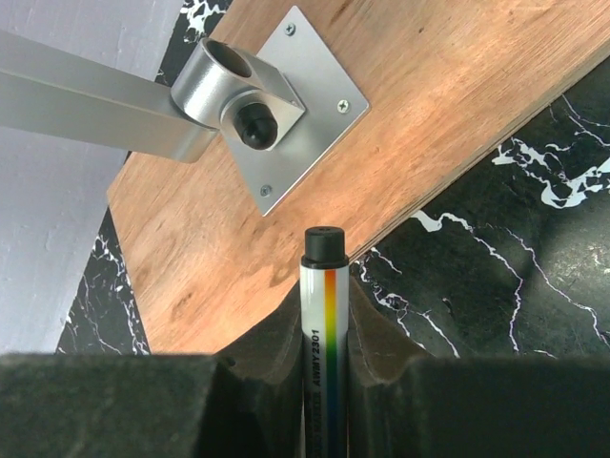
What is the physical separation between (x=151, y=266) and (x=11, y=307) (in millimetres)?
218

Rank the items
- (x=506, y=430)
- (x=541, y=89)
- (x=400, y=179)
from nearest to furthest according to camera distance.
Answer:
1. (x=506, y=430)
2. (x=541, y=89)
3. (x=400, y=179)

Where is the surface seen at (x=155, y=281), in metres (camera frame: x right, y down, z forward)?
(-0.125, 0.044, 0.356)

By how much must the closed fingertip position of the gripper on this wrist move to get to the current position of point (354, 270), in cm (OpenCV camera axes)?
(2.7, 0.5, 9.3)

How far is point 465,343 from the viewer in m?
0.197

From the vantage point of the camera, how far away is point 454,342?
0.200 metres

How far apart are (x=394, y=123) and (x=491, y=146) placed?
5.2 cm

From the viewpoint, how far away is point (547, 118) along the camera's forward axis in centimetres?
18.0

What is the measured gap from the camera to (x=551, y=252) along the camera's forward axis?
17.5 cm

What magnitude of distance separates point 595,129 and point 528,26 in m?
0.055

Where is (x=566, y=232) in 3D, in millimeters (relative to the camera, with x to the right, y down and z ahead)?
(114, 1, 172)

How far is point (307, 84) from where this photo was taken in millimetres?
256

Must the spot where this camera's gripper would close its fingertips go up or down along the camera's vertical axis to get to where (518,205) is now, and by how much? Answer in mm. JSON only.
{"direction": "up", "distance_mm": 30}

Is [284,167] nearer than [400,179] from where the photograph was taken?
No

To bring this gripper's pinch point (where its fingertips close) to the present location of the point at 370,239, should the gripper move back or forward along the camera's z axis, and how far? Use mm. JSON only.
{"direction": "forward", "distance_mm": 76}

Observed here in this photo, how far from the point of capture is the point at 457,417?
0.103 ft

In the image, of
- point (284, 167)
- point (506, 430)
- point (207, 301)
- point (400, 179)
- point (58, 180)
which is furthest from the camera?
point (58, 180)

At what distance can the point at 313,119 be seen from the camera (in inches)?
9.90

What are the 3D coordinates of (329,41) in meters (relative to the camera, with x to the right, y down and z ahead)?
(0.015, -0.114, 0.251)

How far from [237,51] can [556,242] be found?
197 mm

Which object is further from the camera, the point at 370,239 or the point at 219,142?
the point at 219,142

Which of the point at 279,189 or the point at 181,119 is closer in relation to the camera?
the point at 181,119

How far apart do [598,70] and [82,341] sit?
1.691 feet

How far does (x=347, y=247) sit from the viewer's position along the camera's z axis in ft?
0.762

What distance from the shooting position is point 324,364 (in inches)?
3.91

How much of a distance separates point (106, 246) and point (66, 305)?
0.109 metres

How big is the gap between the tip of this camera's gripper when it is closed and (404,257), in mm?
90
